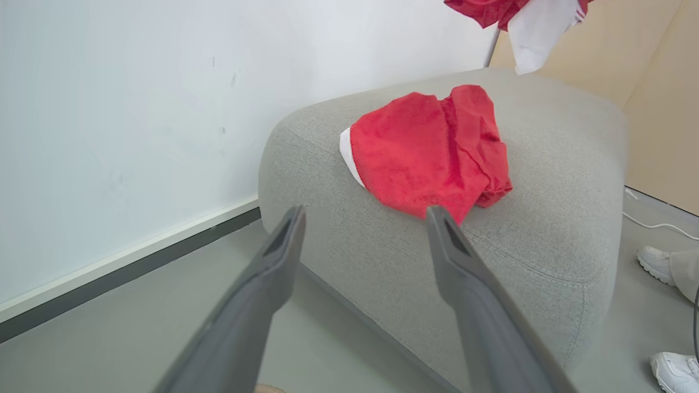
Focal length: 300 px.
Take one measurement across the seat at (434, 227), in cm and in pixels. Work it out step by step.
Physical span ≈ 55.5 cm
Opposite edges: (261, 211), (619, 245)
Span in pixels = √((619 - 261)² + (245 - 211)²) = 360 px
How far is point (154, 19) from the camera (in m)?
0.418
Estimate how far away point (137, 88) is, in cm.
44.2
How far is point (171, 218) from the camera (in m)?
0.584
